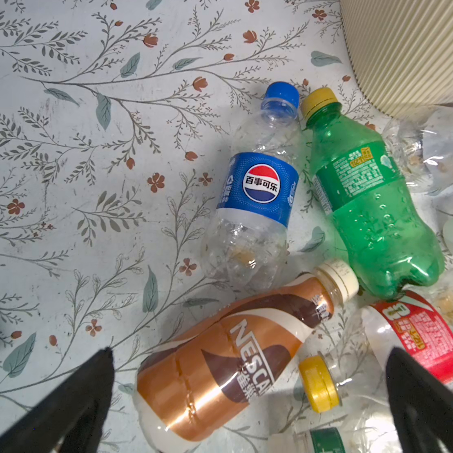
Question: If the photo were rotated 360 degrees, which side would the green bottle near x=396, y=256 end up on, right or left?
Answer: right

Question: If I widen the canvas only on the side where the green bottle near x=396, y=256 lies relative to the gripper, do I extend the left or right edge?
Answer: right

